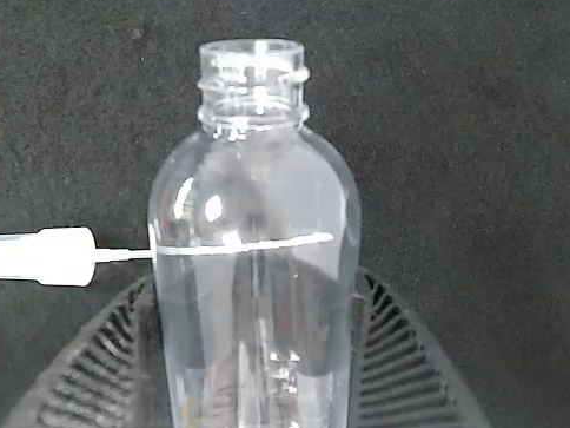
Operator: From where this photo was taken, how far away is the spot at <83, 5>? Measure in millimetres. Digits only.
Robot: 231
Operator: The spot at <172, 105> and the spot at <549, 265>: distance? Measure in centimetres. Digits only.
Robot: 16.5
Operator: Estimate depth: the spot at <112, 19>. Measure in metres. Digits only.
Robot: 0.230
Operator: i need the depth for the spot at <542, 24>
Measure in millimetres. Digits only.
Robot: 229
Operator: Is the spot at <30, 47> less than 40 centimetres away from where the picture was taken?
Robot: yes
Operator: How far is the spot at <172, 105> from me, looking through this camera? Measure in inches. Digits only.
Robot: 8.8
